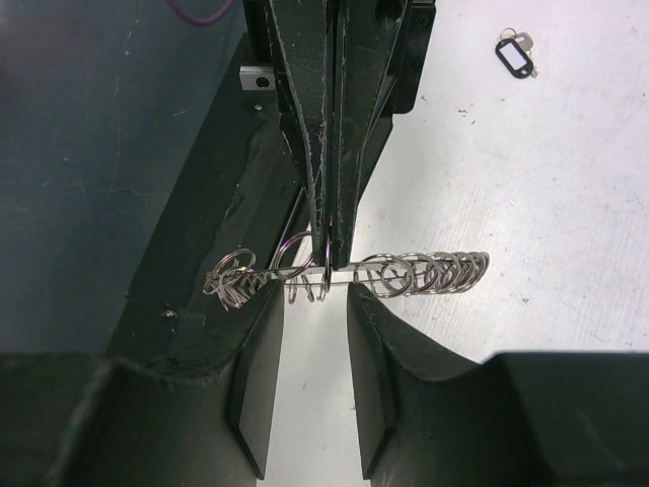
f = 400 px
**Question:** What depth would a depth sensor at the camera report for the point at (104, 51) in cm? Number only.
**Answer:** 49

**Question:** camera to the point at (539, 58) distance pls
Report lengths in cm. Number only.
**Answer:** 42

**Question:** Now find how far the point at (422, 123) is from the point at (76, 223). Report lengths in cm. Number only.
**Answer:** 40

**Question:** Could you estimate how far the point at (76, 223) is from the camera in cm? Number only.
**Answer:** 45

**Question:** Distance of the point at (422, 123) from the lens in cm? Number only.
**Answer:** 42

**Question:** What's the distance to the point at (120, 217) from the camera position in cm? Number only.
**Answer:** 44

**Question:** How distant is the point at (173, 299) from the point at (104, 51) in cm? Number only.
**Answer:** 33

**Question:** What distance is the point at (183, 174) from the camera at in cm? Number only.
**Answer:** 44

